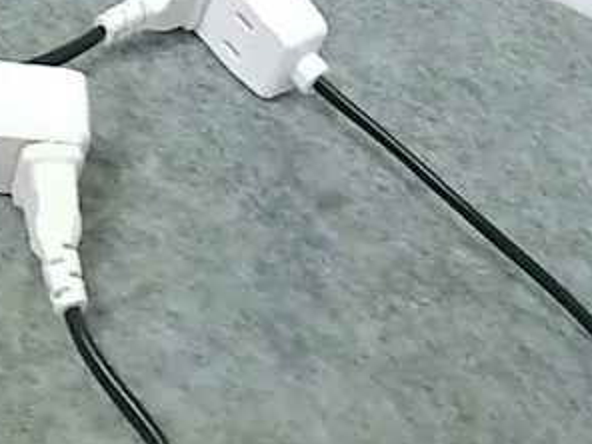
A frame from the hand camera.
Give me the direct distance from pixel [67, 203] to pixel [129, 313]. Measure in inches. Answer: about 1.2 inches
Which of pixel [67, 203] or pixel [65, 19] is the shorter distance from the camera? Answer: pixel [67, 203]
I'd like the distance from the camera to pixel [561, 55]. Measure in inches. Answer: about 15.1 inches
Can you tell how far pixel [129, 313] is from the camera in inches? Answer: about 8.6 inches
